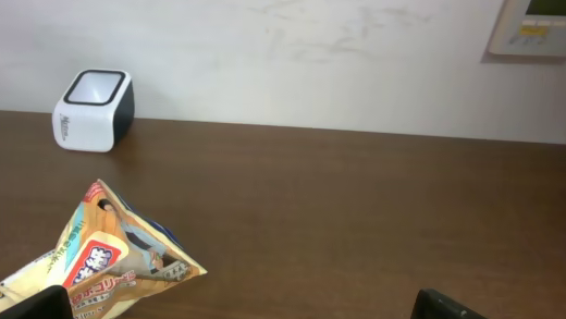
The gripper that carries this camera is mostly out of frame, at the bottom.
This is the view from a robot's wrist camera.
left or right of the jaws: the packet located at 147,260
Answer:
left
How far ahead of your fingertips is the packet located at 147,260, counting only the way the gripper faces? Report lengths in cm.
Answer:
12.5
